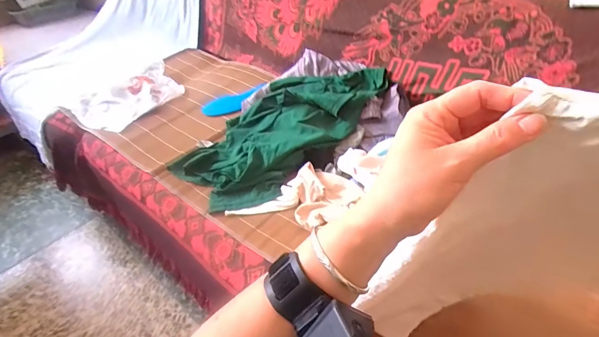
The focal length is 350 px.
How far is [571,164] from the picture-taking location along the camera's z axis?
0.24 m

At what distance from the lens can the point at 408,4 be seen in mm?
909

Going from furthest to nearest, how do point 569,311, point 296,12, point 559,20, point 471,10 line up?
point 296,12
point 471,10
point 559,20
point 569,311

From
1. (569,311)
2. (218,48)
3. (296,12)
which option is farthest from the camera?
(218,48)

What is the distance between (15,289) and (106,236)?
0.950 feet

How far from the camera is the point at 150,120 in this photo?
1059 millimetres

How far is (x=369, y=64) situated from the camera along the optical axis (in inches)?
41.07

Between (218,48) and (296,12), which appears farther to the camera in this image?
(218,48)

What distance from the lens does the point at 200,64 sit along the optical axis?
140.3 cm

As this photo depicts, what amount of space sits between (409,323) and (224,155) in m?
0.57

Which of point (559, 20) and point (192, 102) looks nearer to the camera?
point (559, 20)

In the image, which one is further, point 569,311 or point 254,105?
point 254,105

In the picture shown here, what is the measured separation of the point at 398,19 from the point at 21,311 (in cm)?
136.3

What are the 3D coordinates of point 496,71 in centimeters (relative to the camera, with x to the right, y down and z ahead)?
(46.6, -23.0, 82.7)

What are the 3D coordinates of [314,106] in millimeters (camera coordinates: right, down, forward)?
(41, -170, 958)

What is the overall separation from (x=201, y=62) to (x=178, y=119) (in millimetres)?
402

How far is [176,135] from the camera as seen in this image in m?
1.06

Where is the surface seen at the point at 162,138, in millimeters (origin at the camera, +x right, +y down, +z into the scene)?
(-410, -90, 1052)

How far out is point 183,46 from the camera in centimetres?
148.5

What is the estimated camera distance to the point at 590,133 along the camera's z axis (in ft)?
0.70

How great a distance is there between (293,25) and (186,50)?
525 mm

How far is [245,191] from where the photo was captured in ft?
2.74

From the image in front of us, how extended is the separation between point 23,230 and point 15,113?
1.428 feet
